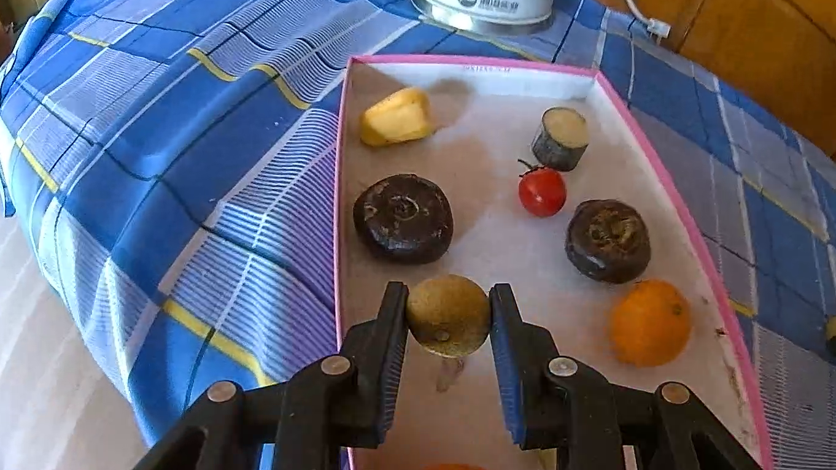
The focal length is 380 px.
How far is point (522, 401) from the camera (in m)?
0.067
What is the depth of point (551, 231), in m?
0.201
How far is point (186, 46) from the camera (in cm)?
27.6
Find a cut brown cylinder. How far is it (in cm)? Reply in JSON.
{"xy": [560, 145], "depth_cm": 21.5}
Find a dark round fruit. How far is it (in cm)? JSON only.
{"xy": [403, 216], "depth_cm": 16.6}
